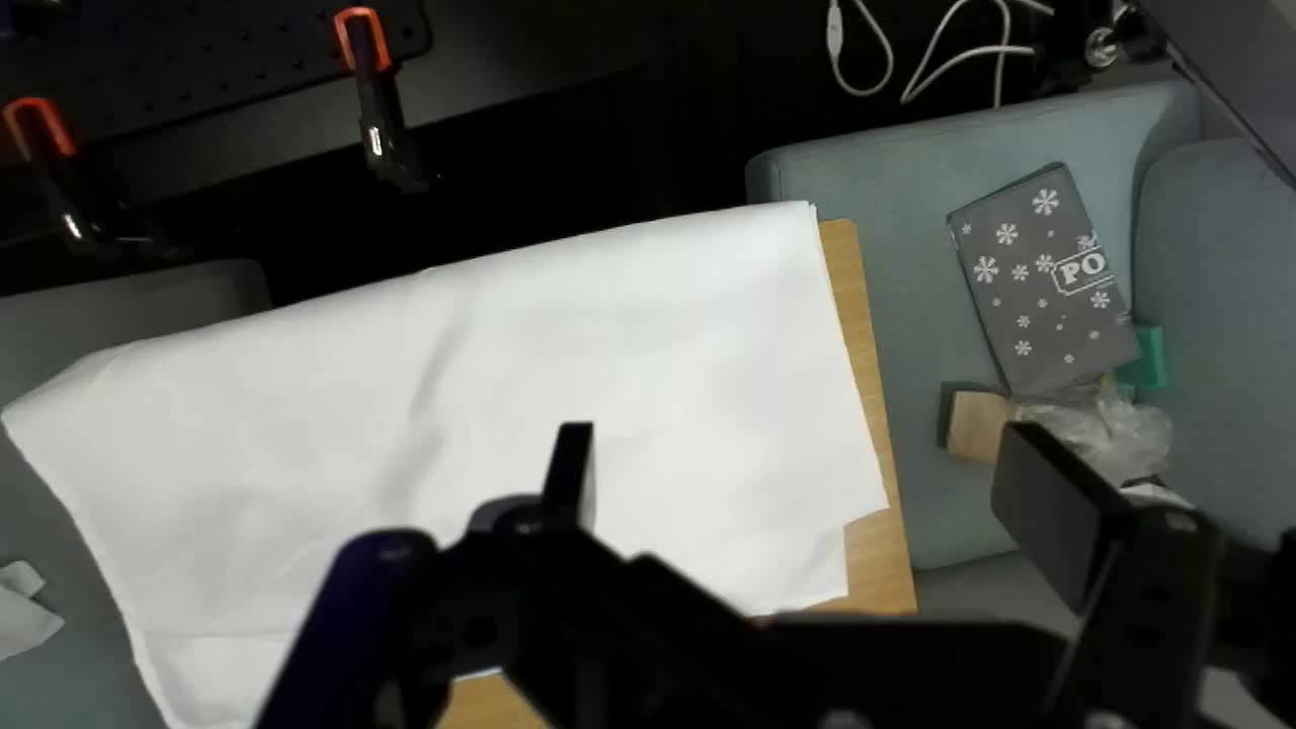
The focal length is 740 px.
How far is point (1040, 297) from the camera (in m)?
1.027
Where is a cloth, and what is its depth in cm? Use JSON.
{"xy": [648, 335], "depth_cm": 64.9}
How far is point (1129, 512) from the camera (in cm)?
12.6
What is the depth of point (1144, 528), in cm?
11.7
